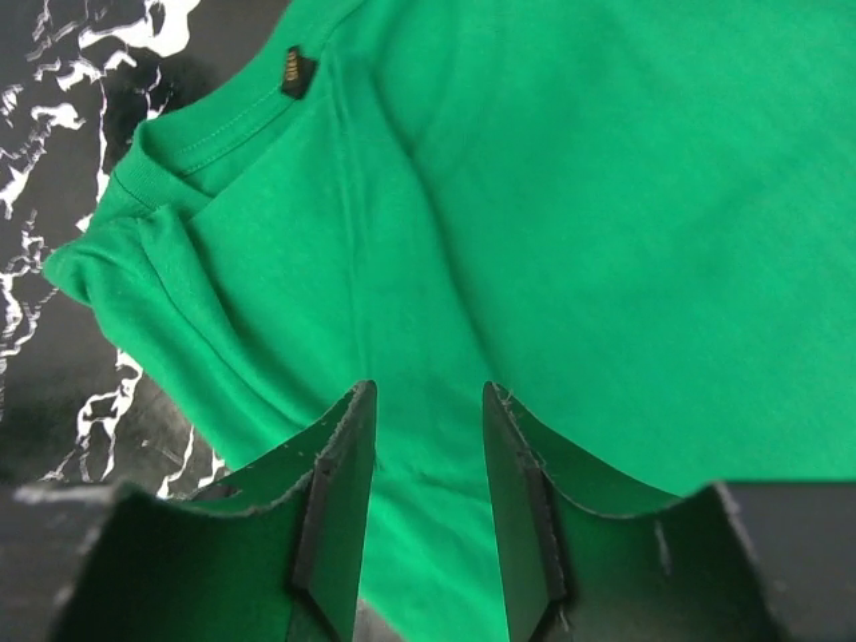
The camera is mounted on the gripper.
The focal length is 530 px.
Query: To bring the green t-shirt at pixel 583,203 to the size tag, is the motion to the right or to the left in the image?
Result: left
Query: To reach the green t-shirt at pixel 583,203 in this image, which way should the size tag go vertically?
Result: down
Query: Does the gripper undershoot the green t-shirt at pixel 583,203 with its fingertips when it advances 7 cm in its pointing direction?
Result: yes
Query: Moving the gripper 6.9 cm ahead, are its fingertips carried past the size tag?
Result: no
